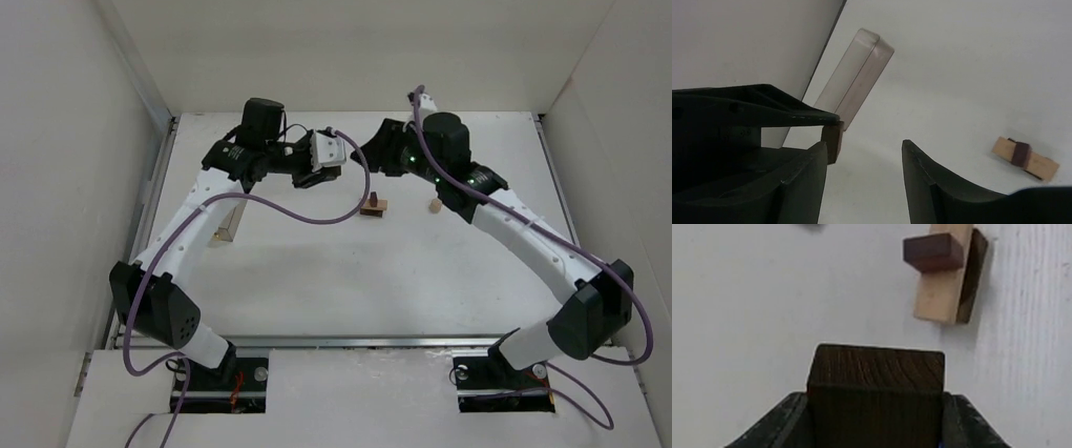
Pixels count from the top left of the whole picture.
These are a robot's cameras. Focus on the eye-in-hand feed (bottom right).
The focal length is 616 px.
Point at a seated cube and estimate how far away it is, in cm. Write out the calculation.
Position in the image: (931, 251)
Opposite edges: (903, 253), (963, 253)
Span in pixels = 963 - 903 = 60 px
Real span ≈ 3.6 cm
Depth = focal length · real span / span in pixels = 616 · 3.6 / 60 = 37.0 cm
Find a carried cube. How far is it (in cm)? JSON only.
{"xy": [876, 407], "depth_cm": 13.5}
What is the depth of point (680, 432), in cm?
49.5
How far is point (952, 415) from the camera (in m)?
0.125
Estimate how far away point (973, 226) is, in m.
0.394
